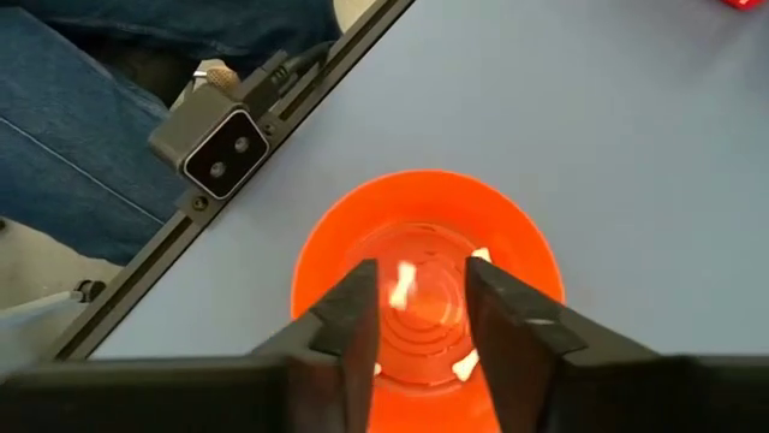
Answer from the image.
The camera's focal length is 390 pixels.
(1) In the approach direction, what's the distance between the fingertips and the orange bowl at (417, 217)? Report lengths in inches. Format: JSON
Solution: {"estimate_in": 4.2}
